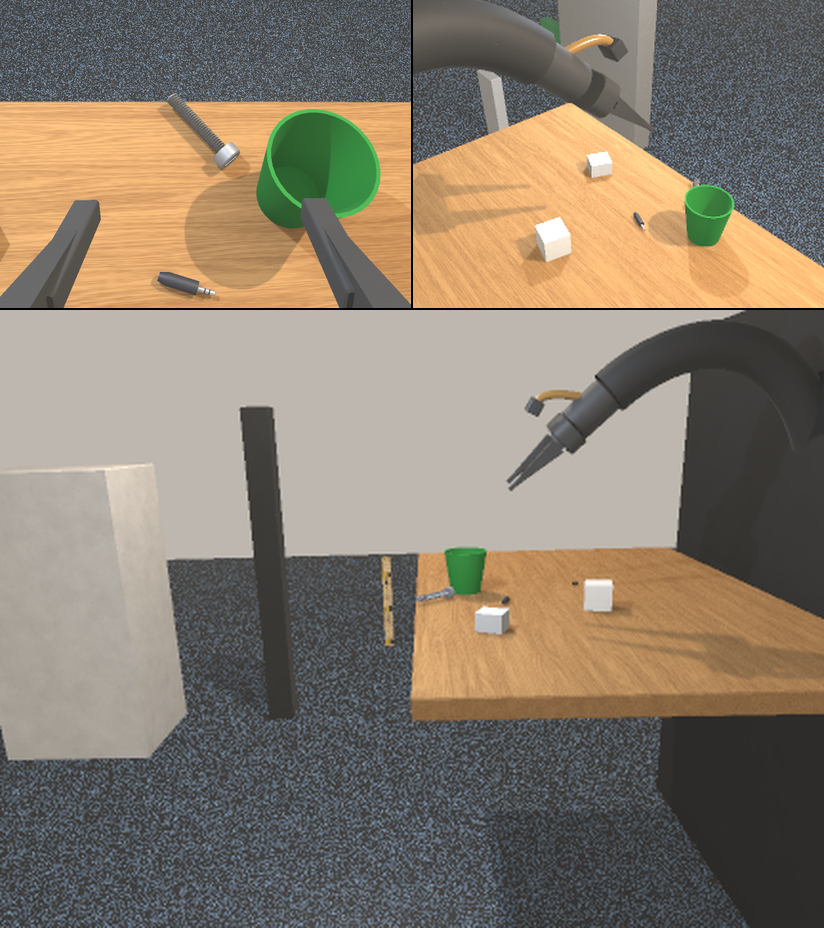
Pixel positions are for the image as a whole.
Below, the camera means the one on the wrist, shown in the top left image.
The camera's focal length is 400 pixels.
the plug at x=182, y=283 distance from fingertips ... 20.0 cm
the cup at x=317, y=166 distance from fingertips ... 24.5 cm
